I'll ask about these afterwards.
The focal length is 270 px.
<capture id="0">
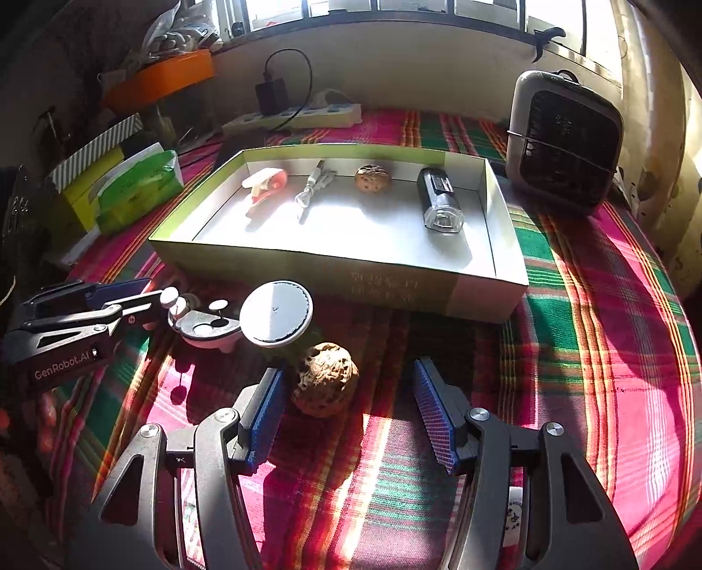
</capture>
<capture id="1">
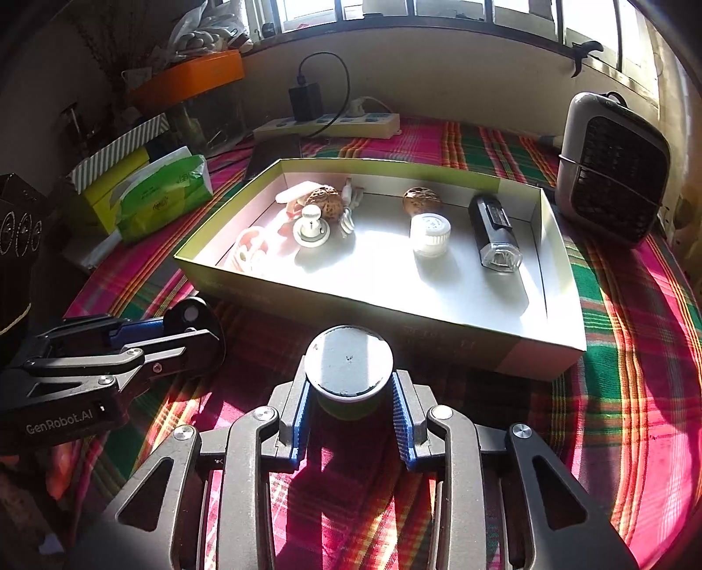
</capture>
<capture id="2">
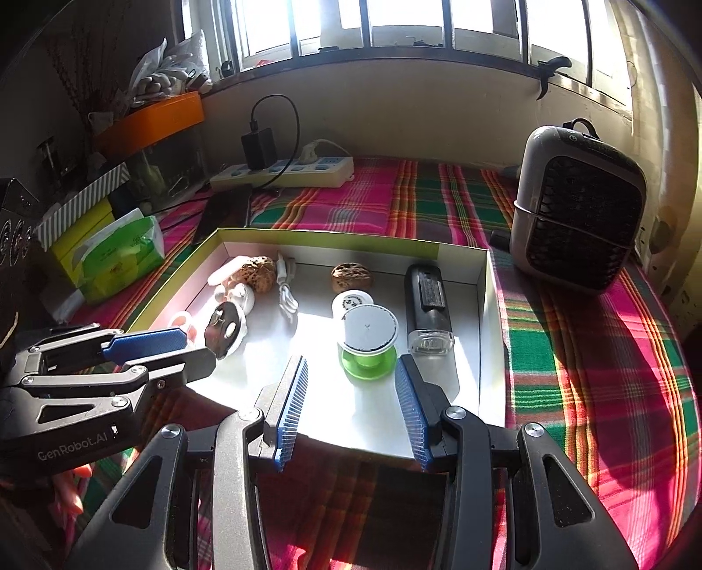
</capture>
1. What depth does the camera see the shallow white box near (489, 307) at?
The depth is 156 mm.
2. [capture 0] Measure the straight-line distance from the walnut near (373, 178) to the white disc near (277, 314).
Estimated: 142 mm.
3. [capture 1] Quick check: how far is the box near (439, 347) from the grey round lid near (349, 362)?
Roughly 45 mm in a straight line.
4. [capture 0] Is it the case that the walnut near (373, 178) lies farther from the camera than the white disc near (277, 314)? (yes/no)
yes
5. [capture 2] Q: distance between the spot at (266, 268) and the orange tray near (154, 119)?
Best guess: 432 mm.
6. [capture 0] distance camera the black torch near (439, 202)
The camera is 174 mm from the black torch near (439, 202).
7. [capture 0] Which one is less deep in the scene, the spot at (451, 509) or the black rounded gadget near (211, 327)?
It looks like the spot at (451, 509) is nearer.
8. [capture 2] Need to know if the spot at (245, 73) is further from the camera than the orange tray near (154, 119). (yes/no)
yes
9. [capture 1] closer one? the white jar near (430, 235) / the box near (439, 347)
I'd say the box.
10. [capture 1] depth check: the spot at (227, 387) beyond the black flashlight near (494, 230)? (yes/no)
no
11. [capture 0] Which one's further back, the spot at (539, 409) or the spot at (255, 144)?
The more distant is the spot at (255, 144).
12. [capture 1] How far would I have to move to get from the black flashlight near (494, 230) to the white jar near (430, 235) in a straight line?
The distance is about 45 mm.
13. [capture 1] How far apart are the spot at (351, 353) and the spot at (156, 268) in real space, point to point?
~225 mm
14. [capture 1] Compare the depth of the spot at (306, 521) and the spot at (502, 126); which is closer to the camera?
The spot at (306, 521), I think.
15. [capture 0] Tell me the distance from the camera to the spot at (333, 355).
Close to 110 mm.
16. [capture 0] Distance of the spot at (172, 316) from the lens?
Around 139 mm.
